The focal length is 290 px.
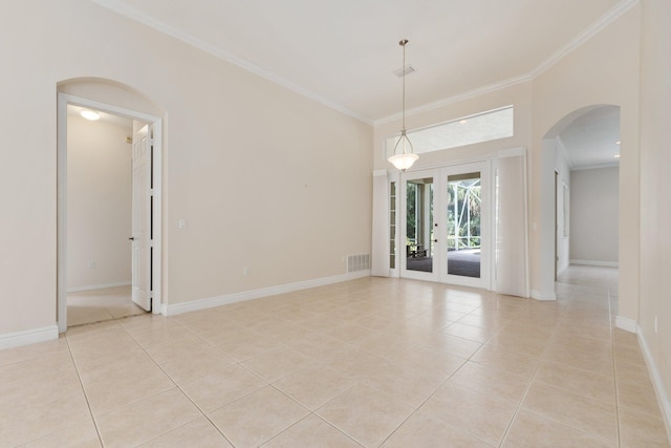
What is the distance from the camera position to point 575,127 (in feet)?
20.4

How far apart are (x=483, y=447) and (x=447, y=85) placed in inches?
216

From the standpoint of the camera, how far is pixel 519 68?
189 inches

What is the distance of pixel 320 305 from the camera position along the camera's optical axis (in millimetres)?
4434

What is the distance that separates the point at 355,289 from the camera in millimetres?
5617

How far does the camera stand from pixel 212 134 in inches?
169

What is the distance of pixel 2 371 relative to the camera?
92.8 inches

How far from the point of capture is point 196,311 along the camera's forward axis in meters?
4.07

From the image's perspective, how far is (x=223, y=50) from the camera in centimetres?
433

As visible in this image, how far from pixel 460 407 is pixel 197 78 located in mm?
4901

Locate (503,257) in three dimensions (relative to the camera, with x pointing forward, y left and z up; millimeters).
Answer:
(5109, -2988, -596)

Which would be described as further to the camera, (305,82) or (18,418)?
(305,82)

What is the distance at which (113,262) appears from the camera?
5906 millimetres

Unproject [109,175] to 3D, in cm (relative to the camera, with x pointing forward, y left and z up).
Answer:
(591, 464, 99)

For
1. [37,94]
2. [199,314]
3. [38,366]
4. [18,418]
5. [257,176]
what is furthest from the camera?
[257,176]

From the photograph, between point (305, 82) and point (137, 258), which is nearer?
point (137, 258)

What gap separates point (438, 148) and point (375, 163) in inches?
63.4

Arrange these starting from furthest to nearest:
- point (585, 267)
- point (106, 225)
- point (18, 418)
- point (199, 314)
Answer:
point (585, 267)
point (106, 225)
point (199, 314)
point (18, 418)

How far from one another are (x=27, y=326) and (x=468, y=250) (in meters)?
6.88

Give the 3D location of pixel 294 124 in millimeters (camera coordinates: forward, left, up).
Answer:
(5438, 783, 1882)

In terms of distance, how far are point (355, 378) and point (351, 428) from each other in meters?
0.58

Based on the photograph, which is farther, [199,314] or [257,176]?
[257,176]

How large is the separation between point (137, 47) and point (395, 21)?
3.27 meters
